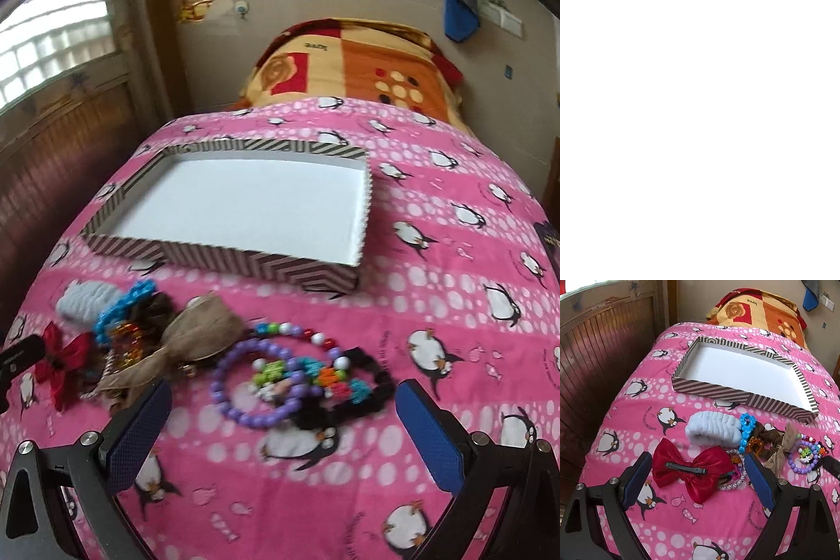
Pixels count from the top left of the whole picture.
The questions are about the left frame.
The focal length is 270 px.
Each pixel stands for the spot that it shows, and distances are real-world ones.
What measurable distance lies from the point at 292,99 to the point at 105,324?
0.546 meters

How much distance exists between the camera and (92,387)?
0.590ft

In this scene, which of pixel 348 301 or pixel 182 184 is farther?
pixel 182 184

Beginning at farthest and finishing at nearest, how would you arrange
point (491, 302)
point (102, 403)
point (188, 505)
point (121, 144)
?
1. point (121, 144)
2. point (491, 302)
3. point (102, 403)
4. point (188, 505)

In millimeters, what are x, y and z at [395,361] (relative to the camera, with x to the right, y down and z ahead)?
(88, 61, 181)

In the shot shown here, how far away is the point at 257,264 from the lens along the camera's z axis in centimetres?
21.9

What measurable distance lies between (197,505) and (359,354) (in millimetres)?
159

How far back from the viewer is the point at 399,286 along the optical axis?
22.4 cm

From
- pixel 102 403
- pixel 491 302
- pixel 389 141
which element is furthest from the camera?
pixel 389 141

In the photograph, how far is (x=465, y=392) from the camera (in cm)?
15.7

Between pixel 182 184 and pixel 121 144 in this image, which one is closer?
pixel 182 184

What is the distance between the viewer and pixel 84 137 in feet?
1.407

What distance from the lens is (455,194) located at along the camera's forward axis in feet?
1.023

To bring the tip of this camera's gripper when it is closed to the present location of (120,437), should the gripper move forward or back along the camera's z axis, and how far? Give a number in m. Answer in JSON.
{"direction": "back", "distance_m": 0.065}

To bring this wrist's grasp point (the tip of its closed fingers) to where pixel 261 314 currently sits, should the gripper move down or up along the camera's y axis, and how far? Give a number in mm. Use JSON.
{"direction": "up", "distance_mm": 21}

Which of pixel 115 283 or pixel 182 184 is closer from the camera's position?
pixel 115 283

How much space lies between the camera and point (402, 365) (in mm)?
179

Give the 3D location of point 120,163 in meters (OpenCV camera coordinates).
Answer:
(-0.429, -0.330, 0.582)

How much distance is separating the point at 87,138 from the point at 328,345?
26.67 inches

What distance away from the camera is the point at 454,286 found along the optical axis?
0.721 feet

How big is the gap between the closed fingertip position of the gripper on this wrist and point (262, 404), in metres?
0.060

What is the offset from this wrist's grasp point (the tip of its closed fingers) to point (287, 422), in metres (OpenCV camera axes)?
(0.004, 0.047, 0.036)

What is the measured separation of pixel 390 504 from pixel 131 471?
0.159 m

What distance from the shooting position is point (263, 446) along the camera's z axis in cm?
15.1

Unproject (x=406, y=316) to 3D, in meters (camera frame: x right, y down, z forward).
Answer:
(0.107, 0.030, 0.204)

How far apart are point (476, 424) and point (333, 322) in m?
0.148

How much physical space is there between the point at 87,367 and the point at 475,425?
1.060 feet
